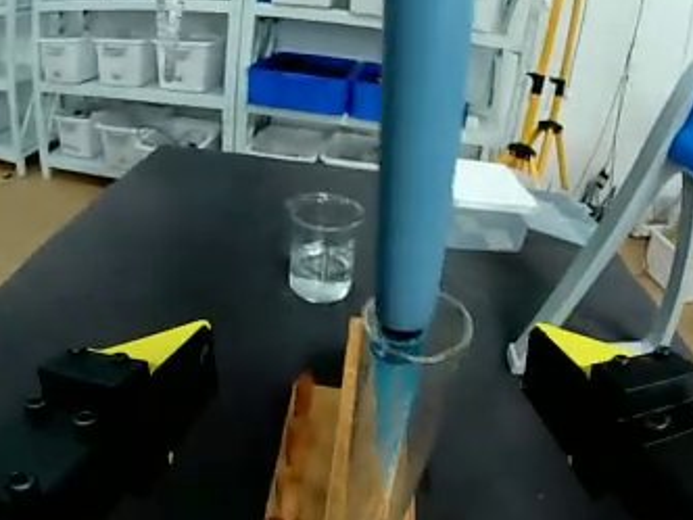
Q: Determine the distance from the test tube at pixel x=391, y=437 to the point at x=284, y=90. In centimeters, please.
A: around 172.1 centimetres
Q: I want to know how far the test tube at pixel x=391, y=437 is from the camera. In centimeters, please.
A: around 9.0 centimetres
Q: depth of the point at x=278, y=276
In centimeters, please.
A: around 43.0 centimetres
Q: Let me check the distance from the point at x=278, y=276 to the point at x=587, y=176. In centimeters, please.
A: around 246.4 centimetres
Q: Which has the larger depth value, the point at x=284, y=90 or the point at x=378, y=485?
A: the point at x=284, y=90
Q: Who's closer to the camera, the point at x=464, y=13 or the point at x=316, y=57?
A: the point at x=464, y=13
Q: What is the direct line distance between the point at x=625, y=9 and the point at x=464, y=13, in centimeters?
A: around 260.9 centimetres
